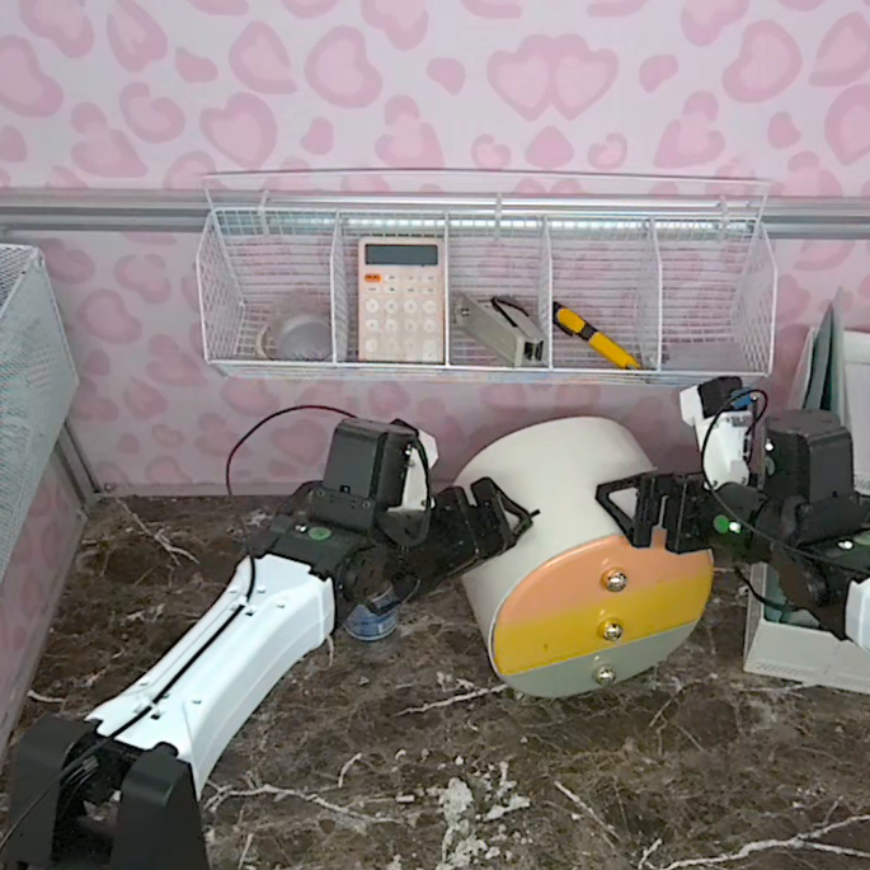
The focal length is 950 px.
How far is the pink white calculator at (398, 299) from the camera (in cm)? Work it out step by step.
Actual size ≈ 12.7 cm
Edge pixels: (398, 236), (398, 362)
Size in pixels = 362 - 236 = 126 px
Depth = focal length × actual size / size in pixels = 950 × 12.7 / 126 = 95.8 cm
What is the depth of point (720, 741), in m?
0.998
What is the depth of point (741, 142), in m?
0.939
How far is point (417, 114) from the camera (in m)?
0.921
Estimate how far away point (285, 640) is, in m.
0.598
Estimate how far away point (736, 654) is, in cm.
106.7
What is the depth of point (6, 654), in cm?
110.5
